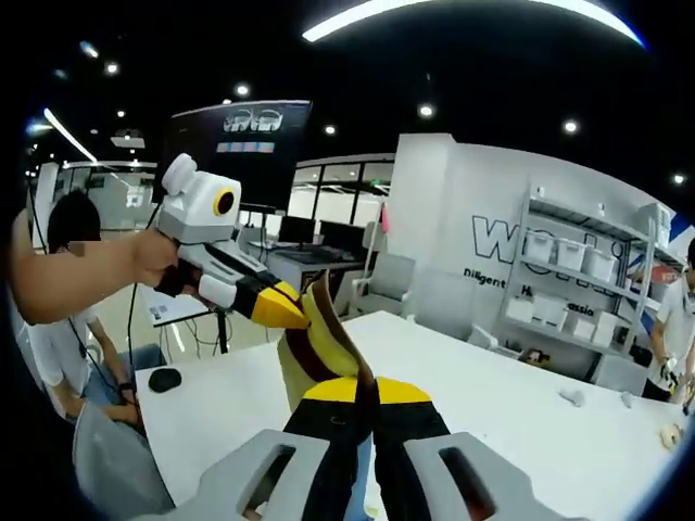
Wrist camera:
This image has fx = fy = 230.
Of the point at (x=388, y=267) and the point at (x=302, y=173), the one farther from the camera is the point at (x=302, y=173).
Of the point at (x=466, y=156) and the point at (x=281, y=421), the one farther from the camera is the point at (x=466, y=156).
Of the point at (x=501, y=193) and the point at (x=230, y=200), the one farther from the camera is the point at (x=501, y=193).
